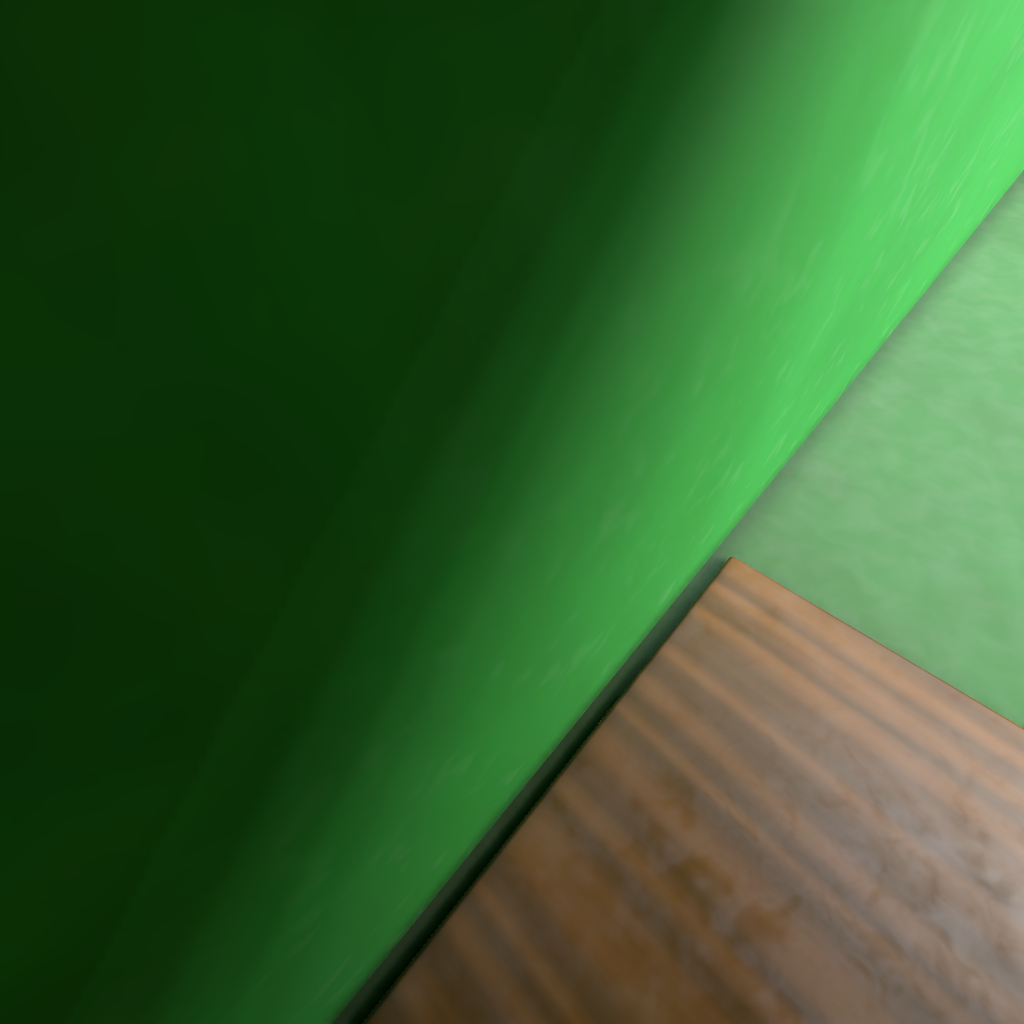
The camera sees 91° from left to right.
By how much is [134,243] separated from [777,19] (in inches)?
7.69

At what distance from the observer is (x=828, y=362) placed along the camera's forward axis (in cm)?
55.0

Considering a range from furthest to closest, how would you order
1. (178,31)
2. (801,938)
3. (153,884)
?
(801,938) → (153,884) → (178,31)

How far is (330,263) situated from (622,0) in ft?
0.291

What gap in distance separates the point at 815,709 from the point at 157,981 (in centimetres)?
56.3

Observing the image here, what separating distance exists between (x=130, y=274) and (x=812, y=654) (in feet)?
2.132

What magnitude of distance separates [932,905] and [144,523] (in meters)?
0.632

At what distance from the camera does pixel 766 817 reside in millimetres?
472

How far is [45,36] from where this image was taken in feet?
0.182

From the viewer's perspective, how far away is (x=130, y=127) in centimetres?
6.4

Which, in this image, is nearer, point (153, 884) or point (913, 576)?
point (153, 884)

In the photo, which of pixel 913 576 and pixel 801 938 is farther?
pixel 913 576

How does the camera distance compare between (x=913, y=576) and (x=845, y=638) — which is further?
(x=913, y=576)

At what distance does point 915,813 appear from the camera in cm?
46.2

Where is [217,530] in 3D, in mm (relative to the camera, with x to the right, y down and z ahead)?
(-61, 4, 103)

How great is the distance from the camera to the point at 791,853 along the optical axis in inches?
17.89

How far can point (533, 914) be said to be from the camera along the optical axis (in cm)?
44.8

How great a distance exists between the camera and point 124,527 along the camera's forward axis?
8.9 cm

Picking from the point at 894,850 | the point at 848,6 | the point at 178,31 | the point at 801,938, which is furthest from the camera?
the point at 894,850

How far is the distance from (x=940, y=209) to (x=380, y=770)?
2.617ft

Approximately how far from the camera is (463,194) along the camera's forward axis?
105 mm

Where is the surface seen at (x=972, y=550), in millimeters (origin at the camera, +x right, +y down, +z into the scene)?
(574, 48, 624)

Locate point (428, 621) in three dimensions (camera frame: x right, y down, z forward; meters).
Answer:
(-0.031, 0.041, 0.189)
